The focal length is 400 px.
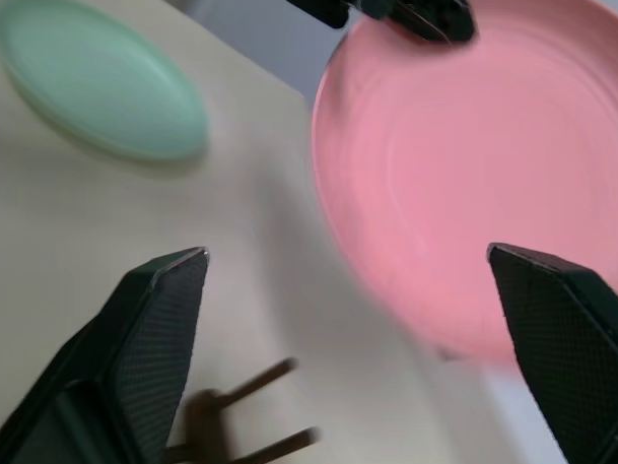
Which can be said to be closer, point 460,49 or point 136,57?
point 460,49

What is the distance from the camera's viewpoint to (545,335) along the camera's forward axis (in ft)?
0.255

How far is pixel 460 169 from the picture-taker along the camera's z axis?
22.5 cm

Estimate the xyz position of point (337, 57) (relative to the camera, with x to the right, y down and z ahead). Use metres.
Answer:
(0.016, -0.098, 0.225)

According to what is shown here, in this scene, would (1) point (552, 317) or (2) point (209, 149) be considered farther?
(2) point (209, 149)

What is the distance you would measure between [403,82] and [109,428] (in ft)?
0.759

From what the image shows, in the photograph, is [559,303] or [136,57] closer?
[559,303]

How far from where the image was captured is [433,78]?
0.785 ft

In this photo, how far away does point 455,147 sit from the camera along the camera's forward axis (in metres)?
0.228

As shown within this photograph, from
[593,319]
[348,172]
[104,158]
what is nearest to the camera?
[593,319]

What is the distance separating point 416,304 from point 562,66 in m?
0.165

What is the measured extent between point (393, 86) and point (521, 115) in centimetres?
7.5

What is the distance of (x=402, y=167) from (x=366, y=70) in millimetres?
61

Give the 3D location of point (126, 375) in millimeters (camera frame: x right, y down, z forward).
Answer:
(-28, 22, 61)

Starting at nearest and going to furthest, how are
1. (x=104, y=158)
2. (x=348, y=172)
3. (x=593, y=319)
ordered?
(x=593, y=319), (x=348, y=172), (x=104, y=158)

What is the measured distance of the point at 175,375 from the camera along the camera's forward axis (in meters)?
0.079

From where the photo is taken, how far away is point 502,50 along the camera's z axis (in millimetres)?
237

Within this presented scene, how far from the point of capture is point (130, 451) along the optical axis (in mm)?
64

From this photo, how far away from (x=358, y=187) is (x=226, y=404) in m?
0.163

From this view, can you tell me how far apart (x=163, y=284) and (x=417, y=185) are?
17.8cm

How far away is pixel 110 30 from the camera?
443 millimetres

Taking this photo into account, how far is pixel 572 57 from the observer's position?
9.01 inches

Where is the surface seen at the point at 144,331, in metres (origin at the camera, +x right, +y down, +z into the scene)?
(-0.028, 0.017, 0.067)
